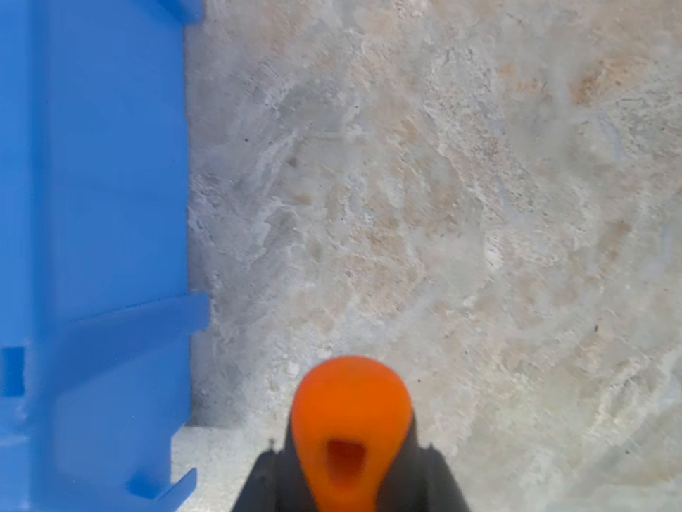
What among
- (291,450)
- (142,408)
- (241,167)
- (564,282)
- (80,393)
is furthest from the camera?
(241,167)

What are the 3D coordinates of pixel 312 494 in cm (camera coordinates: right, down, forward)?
(-0.4, 3.5, 7.9)

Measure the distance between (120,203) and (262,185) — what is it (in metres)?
0.07

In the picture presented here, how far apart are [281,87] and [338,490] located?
18.1 centimetres

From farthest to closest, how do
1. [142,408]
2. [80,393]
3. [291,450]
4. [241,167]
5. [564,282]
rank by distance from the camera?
[241,167]
[564,282]
[142,408]
[80,393]
[291,450]

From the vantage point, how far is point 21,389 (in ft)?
0.39

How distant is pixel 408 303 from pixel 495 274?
0.04 meters

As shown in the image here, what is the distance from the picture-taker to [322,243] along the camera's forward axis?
0.719ft

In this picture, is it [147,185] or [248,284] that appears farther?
[248,284]

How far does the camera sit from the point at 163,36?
0.20 metres

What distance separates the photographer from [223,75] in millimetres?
224

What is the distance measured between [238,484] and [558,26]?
24.2 centimetres

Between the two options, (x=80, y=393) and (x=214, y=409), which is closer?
(x=80, y=393)

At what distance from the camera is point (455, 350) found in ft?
0.69

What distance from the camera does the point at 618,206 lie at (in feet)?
0.65

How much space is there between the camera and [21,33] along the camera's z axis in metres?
0.12

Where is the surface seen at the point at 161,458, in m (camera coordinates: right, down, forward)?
(-0.071, 0.074, 0.198)

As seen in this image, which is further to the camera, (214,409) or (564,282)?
(214,409)

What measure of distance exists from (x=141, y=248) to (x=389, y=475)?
0.453ft

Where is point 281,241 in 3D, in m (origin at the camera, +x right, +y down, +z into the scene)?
(-0.028, -0.007, 0.222)

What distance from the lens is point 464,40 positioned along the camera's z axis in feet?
0.68

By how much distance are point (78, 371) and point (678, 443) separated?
224mm

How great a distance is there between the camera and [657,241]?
19.7 centimetres
